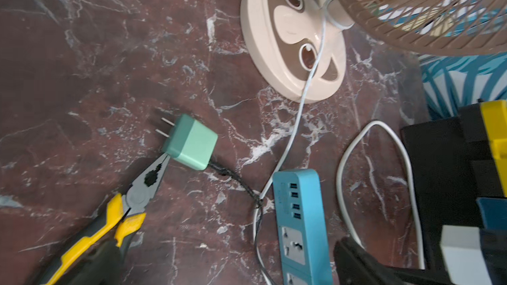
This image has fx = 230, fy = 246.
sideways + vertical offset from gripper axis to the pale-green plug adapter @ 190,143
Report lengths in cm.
To center the pale-green plug adapter @ 190,143 on the tool axis, the gripper moves 3.6 centimetres left and 3.4 centimetres down.
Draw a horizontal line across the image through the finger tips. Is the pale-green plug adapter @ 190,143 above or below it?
The pale-green plug adapter @ 190,143 appears above the finger tips in the image.
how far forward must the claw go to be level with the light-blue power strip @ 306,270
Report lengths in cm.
The forward distance from the fingertips along the tool axis to the light-blue power strip @ 306,270 is 8.7 centimetres.
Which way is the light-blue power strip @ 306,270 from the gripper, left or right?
Relative to the gripper, the light-blue power strip @ 306,270 is on the right.
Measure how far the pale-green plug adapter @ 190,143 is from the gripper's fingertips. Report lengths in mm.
From the end effector fingertips to the pale-green plug adapter @ 190,143 it is 139 millimetres.
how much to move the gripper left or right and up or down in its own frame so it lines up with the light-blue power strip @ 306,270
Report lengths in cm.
To line the gripper up with the light-blue power strip @ 306,270 in its own frame, it should move 8.7 centimetres right and 16.1 centimetres down.
